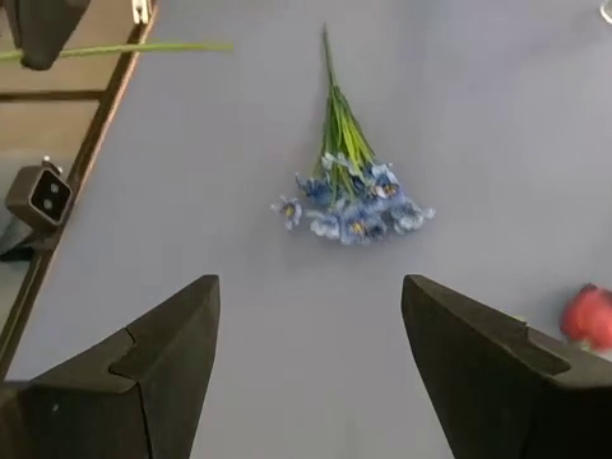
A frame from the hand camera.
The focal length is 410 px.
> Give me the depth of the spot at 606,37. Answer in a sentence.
The spot at 606,37 sits 45.1 centimeters from the camera.
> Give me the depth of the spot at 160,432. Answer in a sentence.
The spot at 160,432 sits 6.3 centimeters from the camera.
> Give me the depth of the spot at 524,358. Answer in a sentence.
The spot at 524,358 sits 6.7 centimeters from the camera.
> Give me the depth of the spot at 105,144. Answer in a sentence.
The spot at 105,144 sits 44.5 centimeters from the camera.
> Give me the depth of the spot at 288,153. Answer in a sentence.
The spot at 288,153 sits 41.3 centimeters from the camera.
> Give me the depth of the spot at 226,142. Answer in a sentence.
The spot at 226,142 sits 42.9 centimeters from the camera.
